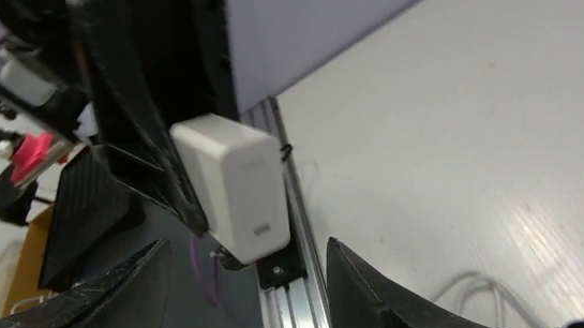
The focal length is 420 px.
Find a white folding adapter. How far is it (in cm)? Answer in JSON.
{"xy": [230, 159], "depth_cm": 17.1}
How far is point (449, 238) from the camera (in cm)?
47.5
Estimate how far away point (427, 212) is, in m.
0.508
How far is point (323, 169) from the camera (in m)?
0.647
